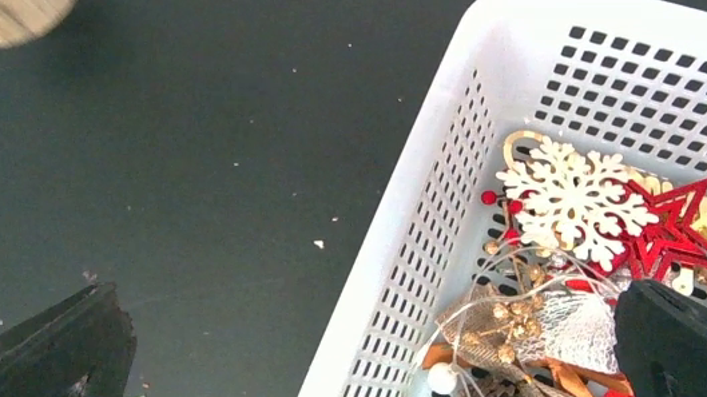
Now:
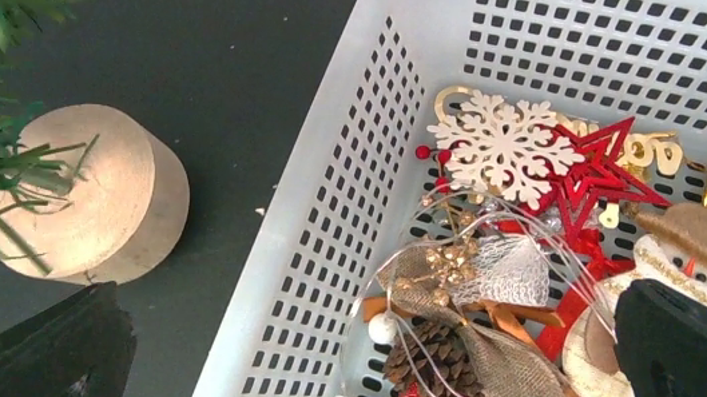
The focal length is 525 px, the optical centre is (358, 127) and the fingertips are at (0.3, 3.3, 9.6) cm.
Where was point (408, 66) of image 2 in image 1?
[484, 113]
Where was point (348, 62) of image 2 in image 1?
[437, 117]
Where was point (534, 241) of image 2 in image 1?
[603, 301]
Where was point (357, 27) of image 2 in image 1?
[447, 79]
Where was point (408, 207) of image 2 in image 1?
[471, 253]
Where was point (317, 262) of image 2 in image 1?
[392, 317]
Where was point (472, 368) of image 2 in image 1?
out of view
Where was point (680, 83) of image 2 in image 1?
out of view
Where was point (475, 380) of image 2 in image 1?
out of view
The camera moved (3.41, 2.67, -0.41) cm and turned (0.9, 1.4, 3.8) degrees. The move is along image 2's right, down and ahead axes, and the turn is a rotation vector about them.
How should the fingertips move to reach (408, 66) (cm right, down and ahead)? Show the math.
Same point in image 1: (484, 113)
Lens distortion: small
Corrected for the turn = (484, 113) rotated by (-0.9, -1.4, -3.8) degrees = (470, 113)
Shift in x = 470 - 408 = 62 px
Pixels from centre = 470 - 358 = 112 px
Depth = (focal length * move right - pixels from centre * move ahead) / shift = (525 * 3.41 - 112 * (-0.41)) / 62 = (1790.25 - (-45.92)) / 62 = 1836.17 / 62 = 29.6 cm
Right of the camera = (x - centre x) * depth / focal length = (408 - 358) * 29.6 / 525 = 2.8 cm
Down from the camera = (y - centre y) * depth / focal length = (66 - 127) * 29.6 / 525 = -3.4 cm
From the fingertips = (right, down, depth) - fingertips = (2.8, -3.4, 29.6) - (0.3, 3.3, 9.6) = (2.5, -6.7, 20.0) cm
Would the fingertips close on that exact spot? no
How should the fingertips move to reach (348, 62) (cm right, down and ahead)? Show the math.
Same point in image 1: (437, 117)
Lens distortion: small
Corrected for the turn = (437, 117) rotated by (-0.9, -1.4, -3.8) degrees = (423, 120)
Shift in x = 423 - 348 = 75 px
Pixels from centre = 423 - 358 = 65 px
Depth = (focal length * move right - pixels from centre * move ahead) / shift = (525 * 3.41 - 65 * (-0.41)) / 75 = (1790.25 - (-26.65)) / 75 = 1816.9 / 75 = 24.2 cm
Right of the camera = (x - centre x) * depth / focal length = (348 - 358) * 24.2 / 525 = -0.5 cm
Down from the camera = (y - centre y) * depth / focal length = (62 - 127) * 24.2 / 525 = -3.0 cm
From the fingertips = (right, down, depth) - fingertips = (-0.5, -3.0, 24.2) - (0.3, 3.3, 9.6) = (-0.8, -6.3, 14.6) cm
Would the fingertips close on that exact spot? no
